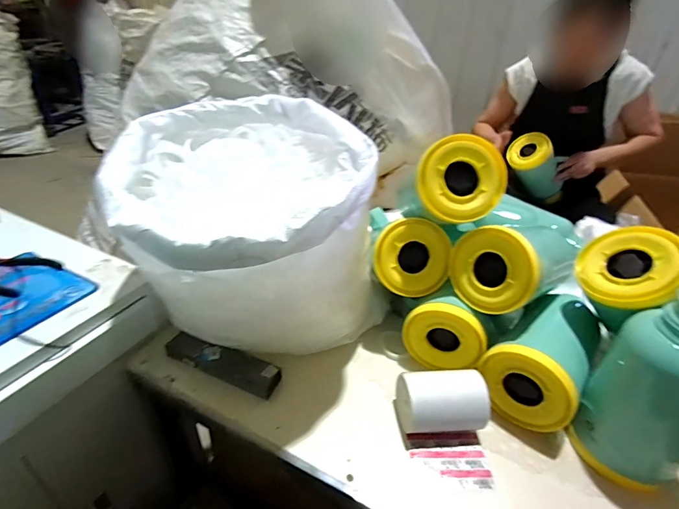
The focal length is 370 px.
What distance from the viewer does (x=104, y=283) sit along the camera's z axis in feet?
2.00

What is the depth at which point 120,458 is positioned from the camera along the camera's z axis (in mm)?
690

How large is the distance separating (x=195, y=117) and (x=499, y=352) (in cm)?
60.2

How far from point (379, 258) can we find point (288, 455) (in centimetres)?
32.0

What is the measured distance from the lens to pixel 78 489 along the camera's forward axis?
0.61 m

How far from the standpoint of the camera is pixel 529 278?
1.711ft

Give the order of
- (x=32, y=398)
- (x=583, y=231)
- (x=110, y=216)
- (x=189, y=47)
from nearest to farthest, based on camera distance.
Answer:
(x=110, y=216)
(x=32, y=398)
(x=189, y=47)
(x=583, y=231)

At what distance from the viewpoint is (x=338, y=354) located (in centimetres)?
65.8

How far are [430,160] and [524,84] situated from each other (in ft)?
3.01

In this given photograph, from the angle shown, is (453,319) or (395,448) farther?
(453,319)

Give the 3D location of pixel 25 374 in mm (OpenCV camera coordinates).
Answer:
(-405, 155, 476)

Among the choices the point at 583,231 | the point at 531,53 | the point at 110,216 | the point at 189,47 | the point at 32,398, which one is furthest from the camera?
the point at 531,53

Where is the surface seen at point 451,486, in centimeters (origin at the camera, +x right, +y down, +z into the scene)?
(14.6, 30.3, 48.4)

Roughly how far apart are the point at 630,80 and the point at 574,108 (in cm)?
15.4

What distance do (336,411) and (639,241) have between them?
51.0 centimetres

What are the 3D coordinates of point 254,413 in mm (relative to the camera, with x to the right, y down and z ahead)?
(-127, 237, 550)

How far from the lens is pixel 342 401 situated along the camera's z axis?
588 mm

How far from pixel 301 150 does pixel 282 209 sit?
17.8 centimetres

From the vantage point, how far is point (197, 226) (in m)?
0.41

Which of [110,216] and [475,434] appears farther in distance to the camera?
[475,434]

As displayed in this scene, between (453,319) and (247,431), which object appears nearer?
(247,431)

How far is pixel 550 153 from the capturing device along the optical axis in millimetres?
1132

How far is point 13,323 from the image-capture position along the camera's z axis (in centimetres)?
51.7
